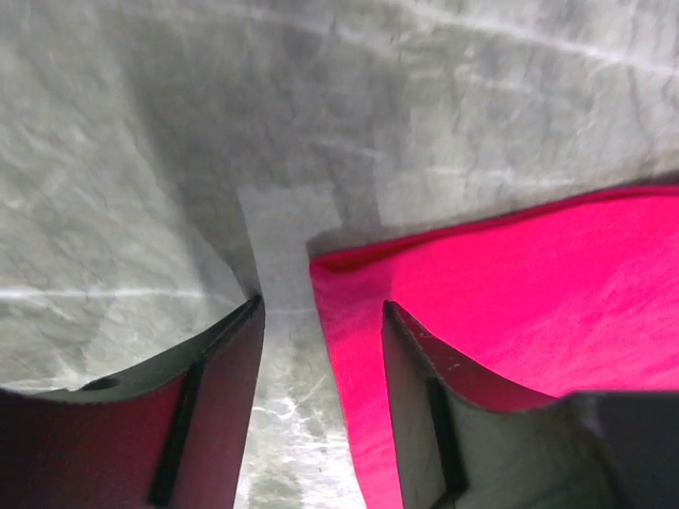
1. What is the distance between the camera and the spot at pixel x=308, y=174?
11.4 centimeters, roughly.
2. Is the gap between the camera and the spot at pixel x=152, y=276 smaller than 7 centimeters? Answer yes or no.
no
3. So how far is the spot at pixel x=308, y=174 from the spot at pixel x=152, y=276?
Just about 6.1 centimeters.
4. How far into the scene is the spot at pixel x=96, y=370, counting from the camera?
Its depth is about 16.4 centimeters.
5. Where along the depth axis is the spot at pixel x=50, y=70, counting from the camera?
The spot at pixel x=50, y=70 sits about 8.6 centimeters away.
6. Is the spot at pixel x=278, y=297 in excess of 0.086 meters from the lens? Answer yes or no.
yes
